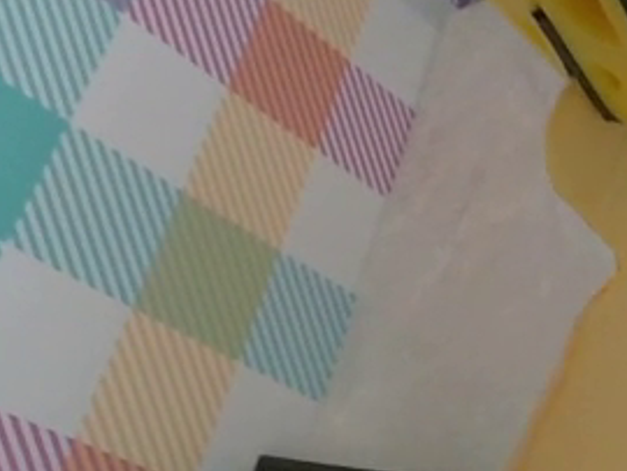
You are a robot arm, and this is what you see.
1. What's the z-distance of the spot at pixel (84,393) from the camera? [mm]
The camera is 576 mm from the spot at pixel (84,393).
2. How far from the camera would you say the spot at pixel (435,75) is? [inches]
About 30.7 in.
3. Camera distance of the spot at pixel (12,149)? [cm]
I'd say 56.9 cm.
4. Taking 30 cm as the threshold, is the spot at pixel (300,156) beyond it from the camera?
yes
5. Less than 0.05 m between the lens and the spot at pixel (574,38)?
no
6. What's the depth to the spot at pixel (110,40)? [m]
The camera is 0.617 m from the spot at pixel (110,40).
